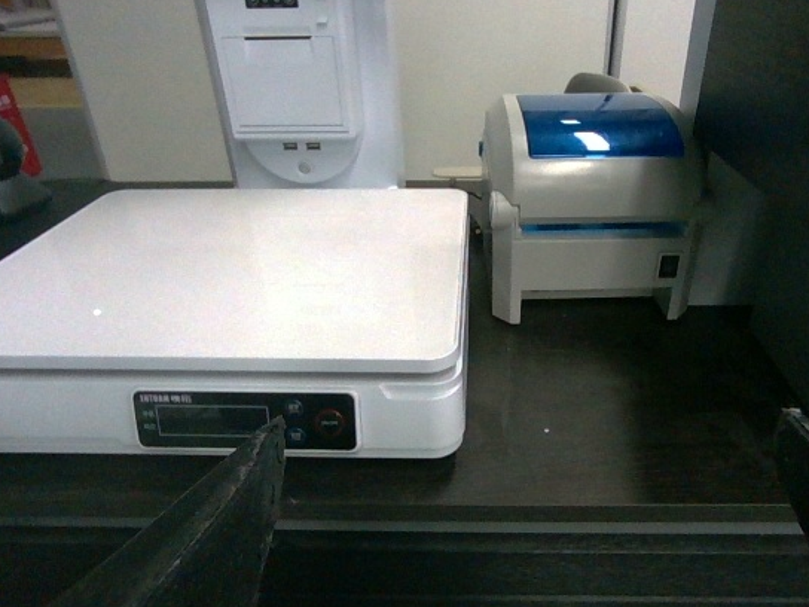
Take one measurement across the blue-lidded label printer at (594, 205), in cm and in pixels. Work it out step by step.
Physical size ≈ 17.1 cm
Edges: (487, 210), (699, 202)
Apparent size = √((699 − 487)² + (210 − 202)²) = 212 px
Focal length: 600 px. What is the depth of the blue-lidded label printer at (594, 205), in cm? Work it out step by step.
Distance = focal length × physical size / apparent size = 600 × 17.1 / 212 = 48.4 cm
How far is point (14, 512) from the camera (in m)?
0.356
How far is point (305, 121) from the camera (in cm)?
59.0
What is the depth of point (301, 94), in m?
0.576
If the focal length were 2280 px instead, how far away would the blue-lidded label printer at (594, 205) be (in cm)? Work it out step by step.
Distance = focal length × physical size / apparent size = 2280 × 17.1 / 212 = 183.9 cm
